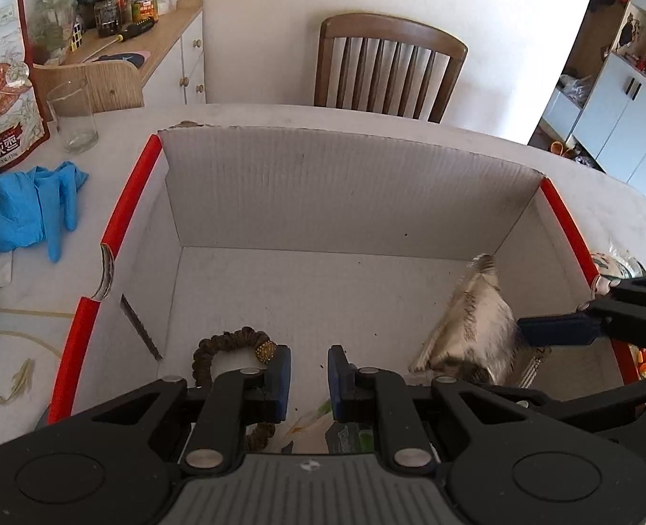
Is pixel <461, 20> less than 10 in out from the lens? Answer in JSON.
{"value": false}
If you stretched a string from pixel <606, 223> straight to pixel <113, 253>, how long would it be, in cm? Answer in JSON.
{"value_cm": 59.9}
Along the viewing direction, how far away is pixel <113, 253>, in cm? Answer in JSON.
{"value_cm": 14.1}
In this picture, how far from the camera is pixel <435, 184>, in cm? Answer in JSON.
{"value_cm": 24.0}
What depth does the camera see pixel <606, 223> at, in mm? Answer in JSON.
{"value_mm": 414}
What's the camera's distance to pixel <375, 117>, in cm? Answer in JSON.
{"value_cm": 45.0}
